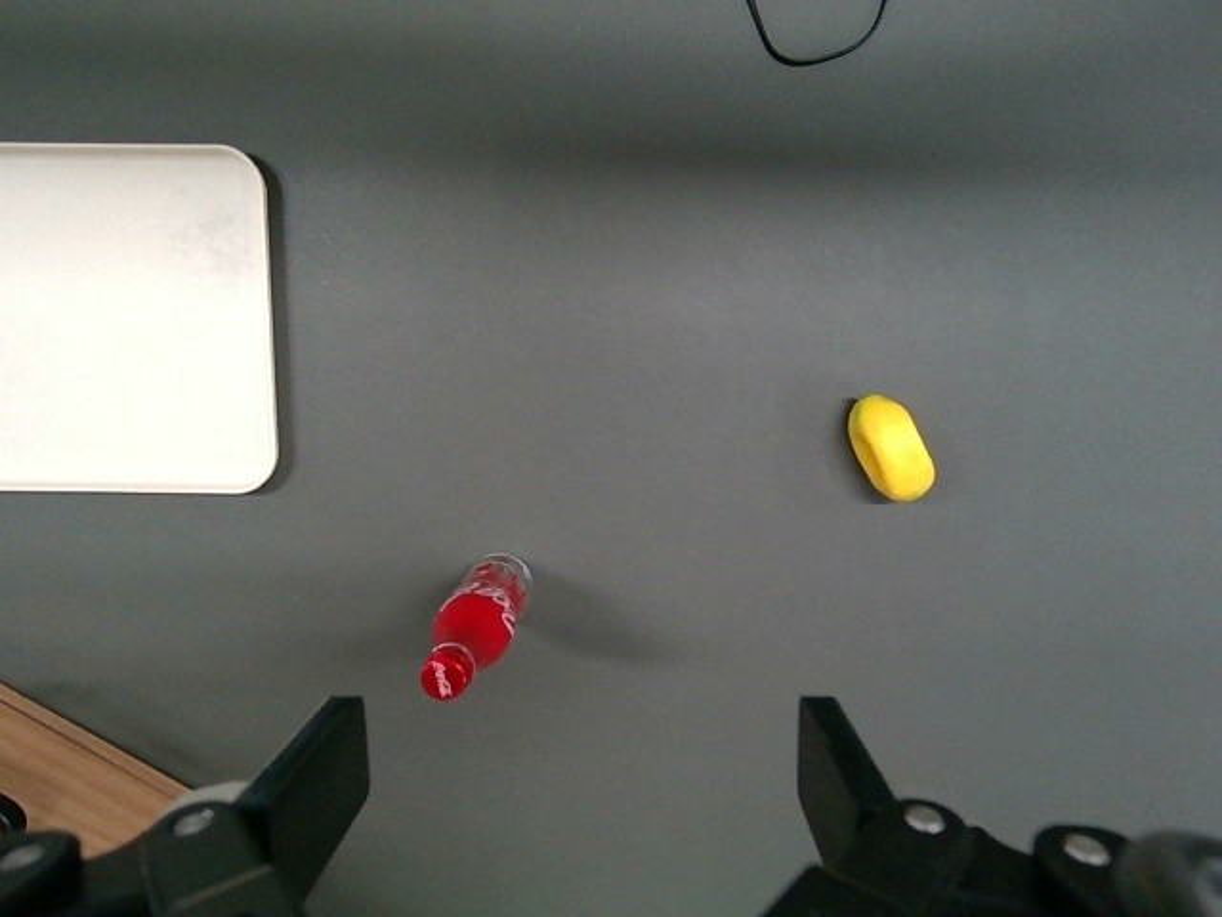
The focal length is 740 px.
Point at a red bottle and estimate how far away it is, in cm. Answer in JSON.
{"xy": [478, 619], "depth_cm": 47.3}
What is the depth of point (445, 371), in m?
0.58
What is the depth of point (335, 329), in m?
0.58
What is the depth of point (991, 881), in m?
0.09
